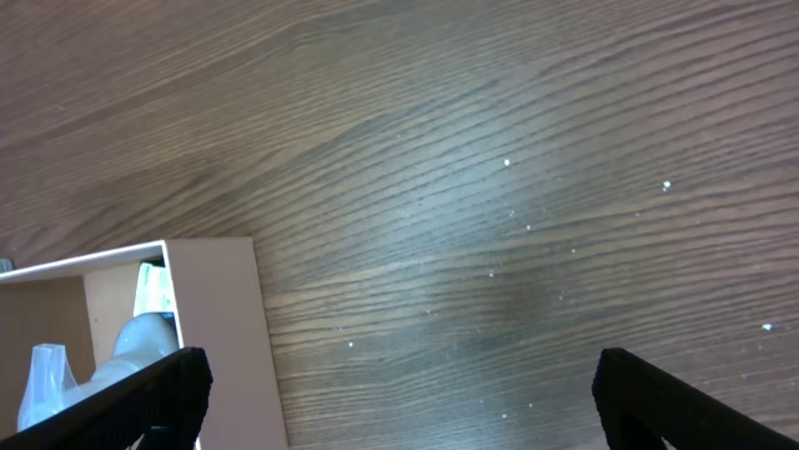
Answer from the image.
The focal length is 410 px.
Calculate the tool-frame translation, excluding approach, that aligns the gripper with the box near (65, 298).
303 mm left; 143 mm down.
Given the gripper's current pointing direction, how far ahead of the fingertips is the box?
230 mm.
